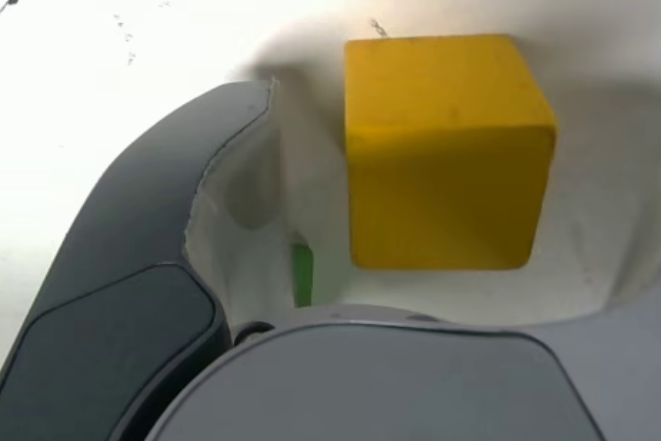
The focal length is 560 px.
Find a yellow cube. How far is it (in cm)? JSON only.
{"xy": [448, 116], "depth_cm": 10.6}
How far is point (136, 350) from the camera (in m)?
0.065
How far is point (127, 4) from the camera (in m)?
0.140
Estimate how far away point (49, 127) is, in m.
0.165
